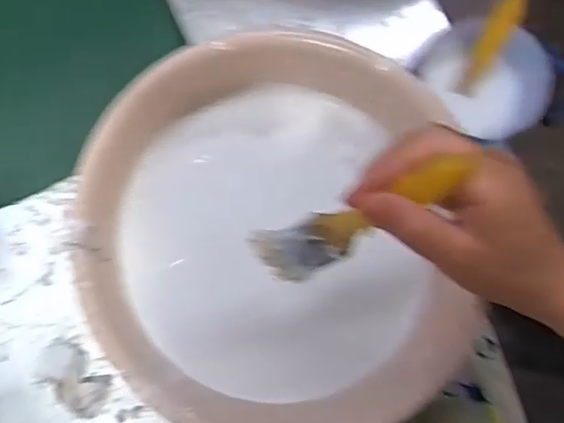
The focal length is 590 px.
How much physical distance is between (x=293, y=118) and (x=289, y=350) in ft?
0.662

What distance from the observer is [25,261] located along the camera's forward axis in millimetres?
517

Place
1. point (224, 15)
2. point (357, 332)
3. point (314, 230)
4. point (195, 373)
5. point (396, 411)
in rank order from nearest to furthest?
point (314, 230), point (396, 411), point (357, 332), point (195, 373), point (224, 15)

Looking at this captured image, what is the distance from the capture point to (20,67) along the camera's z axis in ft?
1.824

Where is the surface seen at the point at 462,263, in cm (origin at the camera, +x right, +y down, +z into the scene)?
(9.6, 2.8, 32.3)

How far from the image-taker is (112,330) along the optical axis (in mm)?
412

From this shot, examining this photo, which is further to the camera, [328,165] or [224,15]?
[224,15]

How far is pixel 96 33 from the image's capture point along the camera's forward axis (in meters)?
0.549

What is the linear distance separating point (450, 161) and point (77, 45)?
39.6 cm

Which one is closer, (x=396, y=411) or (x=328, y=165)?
(x=396, y=411)

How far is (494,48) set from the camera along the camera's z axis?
0.502 meters

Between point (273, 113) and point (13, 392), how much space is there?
33.8 centimetres

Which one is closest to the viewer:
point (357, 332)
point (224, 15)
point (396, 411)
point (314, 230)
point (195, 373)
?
point (314, 230)

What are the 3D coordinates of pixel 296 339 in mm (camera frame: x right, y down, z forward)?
(12, 113, 513)

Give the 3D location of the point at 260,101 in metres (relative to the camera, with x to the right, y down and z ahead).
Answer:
(-0.019, -0.094, 0.505)

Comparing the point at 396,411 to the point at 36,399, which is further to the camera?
the point at 36,399

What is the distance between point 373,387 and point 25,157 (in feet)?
1.297

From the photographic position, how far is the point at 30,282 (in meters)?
0.515

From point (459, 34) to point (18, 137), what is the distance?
426mm

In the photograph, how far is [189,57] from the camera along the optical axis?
17.39 inches

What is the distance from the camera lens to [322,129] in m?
0.501

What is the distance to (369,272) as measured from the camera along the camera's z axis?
46.1 centimetres

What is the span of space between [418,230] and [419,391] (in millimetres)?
171
